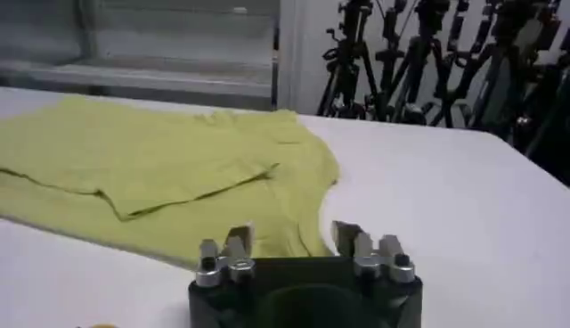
How far does the camera sit from the point at <328, 231> in cm? Digits only.
Answer: 26
Work out how far the point at <144, 95> is from the camera's viewpoint. I need it in cm. Digits only.
Answer: 140
How far away does the point at <242, 60> sit from the point where this was shot in cm? Digits only.
Answer: 132
Tell which is farther away: the point at <29, 307> or the point at <93, 30>.
Answer: point at <93, 30>
